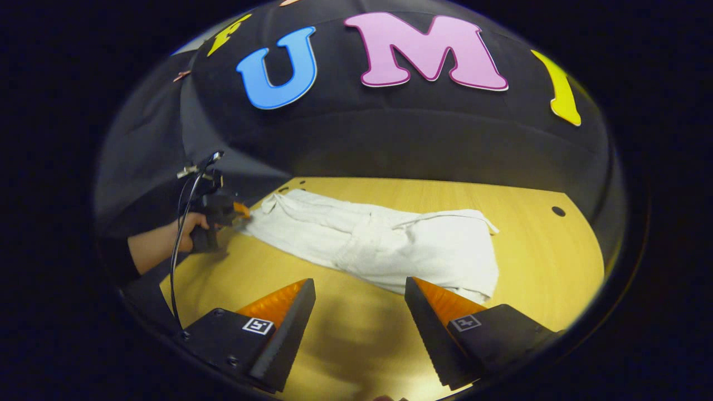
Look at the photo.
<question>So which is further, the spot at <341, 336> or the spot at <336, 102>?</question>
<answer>The spot at <336, 102></answer>
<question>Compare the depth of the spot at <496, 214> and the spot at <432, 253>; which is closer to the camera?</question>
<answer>The spot at <432, 253></answer>
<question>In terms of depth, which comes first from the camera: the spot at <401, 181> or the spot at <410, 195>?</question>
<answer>The spot at <410, 195></answer>
